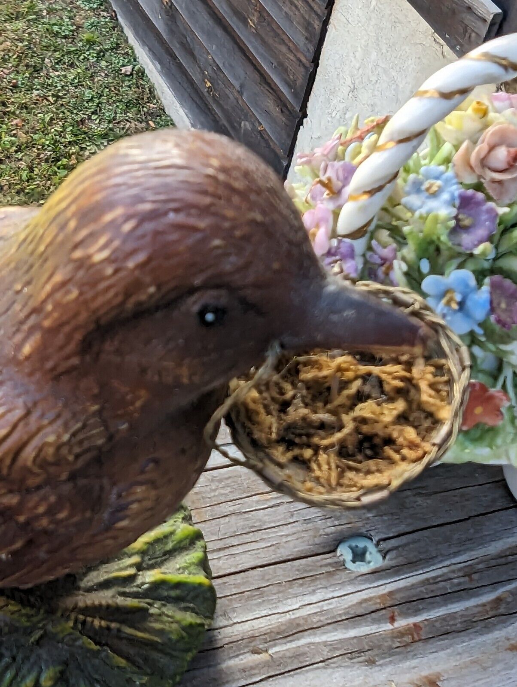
The physical length of the woven basket at [399, 473] comes to roughly 4 centimetres.
The blue ceramic flower at [458, 299] is at a depth of 20 centimetres.
The distance between the camera and the purple ceramic flower at [473, 220] comes out to 20 centimetres.
